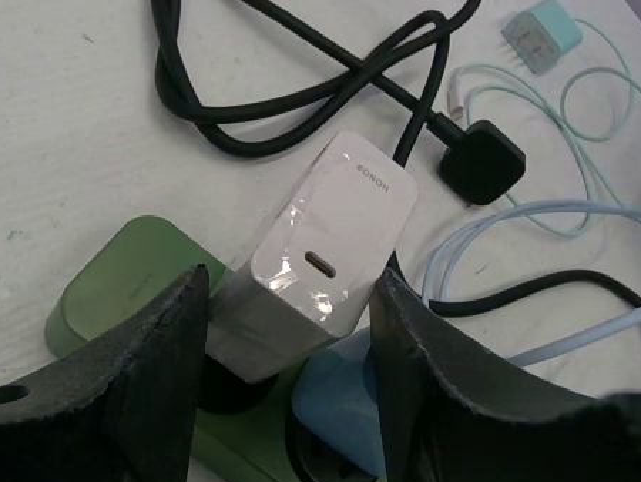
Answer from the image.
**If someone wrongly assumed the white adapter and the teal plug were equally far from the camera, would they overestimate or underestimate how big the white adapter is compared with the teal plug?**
overestimate

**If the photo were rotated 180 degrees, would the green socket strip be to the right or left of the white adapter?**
right

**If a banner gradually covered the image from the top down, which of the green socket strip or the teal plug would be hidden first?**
the teal plug

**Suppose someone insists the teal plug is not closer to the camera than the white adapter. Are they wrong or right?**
right

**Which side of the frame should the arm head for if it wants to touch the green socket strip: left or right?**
left

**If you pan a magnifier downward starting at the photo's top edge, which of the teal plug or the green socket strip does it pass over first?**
the teal plug

